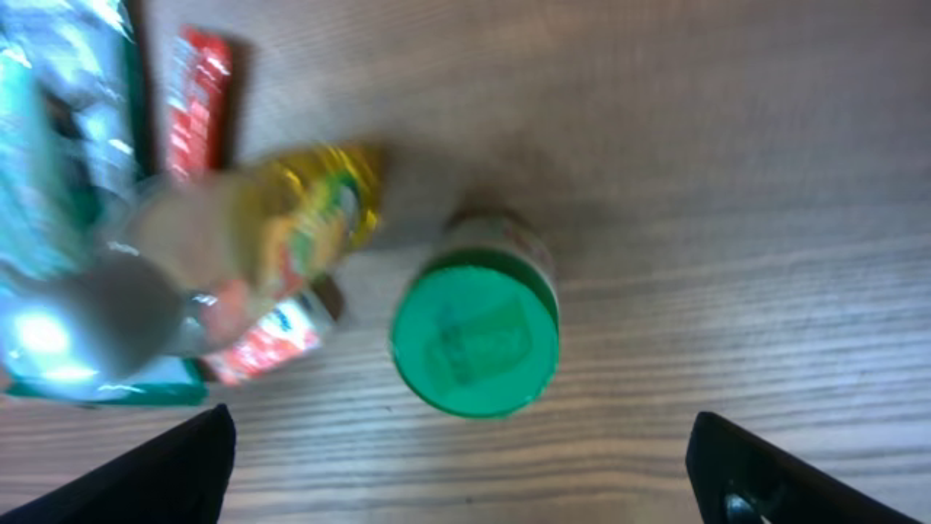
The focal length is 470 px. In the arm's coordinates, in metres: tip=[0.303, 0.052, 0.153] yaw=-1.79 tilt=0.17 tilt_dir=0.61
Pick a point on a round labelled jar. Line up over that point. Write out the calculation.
Round labelled jar: at (476, 319)
Where the gripper would land: (489, 289)
Error right in the image ≈ -0.005 m
Error up in the image ≈ -0.011 m
Image right, in the arm's axes = (cos(yaw), sin(yaw)) = (cos(-1.79), sin(-1.79)) = (-0.217, -0.976)
Image up, in the arm's axes = (-sin(yaw), cos(yaw)) = (0.976, -0.217)
Move = error right × image right + error up × image up = -0.005 × (-0.217, -0.976) + (-0.011) × (0.976, -0.217) = (-0.010, 0.007) m
New position = tip + move = (0.303, 0.052) + (-0.010, 0.007) = (0.293, 0.059) m
Length of the move = √((-0.010)² + 0.007²) = 0.012 m
Lined up before moving (within 0.02 m)? 0.012 < 0.02, so yes
